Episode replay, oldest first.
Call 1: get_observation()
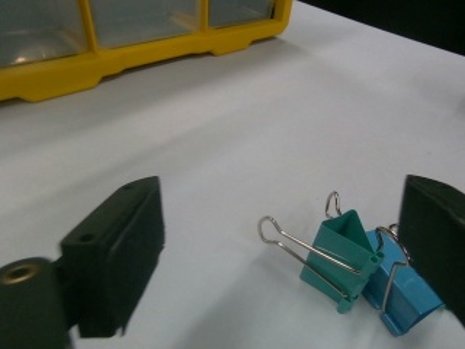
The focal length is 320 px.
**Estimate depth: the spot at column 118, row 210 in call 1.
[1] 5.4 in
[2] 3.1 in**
[2]

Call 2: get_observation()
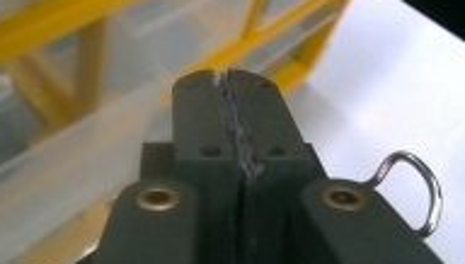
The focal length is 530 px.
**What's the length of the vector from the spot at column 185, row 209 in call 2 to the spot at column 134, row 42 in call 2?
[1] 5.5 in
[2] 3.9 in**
[1]

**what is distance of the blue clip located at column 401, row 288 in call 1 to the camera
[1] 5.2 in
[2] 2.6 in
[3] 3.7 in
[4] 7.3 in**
[1]

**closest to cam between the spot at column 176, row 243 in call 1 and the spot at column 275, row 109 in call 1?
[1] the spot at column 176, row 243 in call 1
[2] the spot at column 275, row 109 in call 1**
[1]

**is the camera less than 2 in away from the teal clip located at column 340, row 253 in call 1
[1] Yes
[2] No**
[2]

